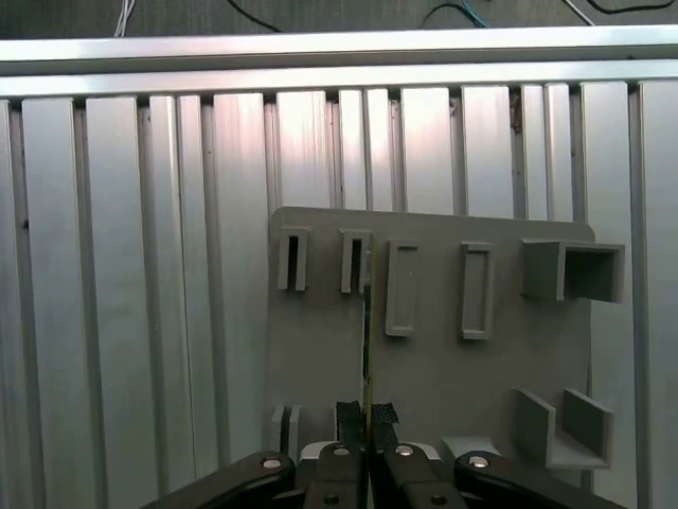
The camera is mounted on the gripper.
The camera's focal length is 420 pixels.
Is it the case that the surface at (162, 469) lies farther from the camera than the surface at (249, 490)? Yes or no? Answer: Yes
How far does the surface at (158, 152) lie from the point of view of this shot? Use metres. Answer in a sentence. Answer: The surface at (158, 152) is at a depth of 0.264 m.
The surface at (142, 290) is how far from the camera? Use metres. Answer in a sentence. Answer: In this image, the depth of the surface at (142, 290) is roughly 0.264 m.
